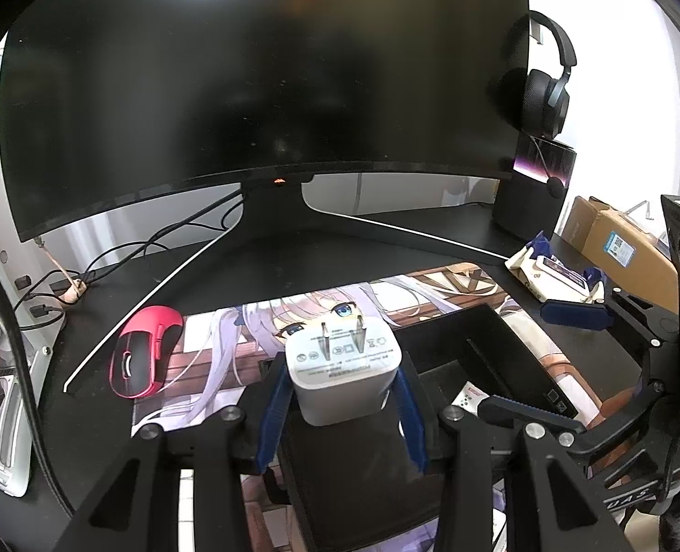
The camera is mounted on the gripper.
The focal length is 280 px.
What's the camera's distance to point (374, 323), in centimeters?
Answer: 10.9
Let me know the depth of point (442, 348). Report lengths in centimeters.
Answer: 21.6
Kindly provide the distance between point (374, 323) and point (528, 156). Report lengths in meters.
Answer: 0.452
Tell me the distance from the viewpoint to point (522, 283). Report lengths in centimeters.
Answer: 34.0
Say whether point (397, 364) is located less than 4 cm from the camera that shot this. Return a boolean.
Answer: false
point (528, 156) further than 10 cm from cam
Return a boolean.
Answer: true
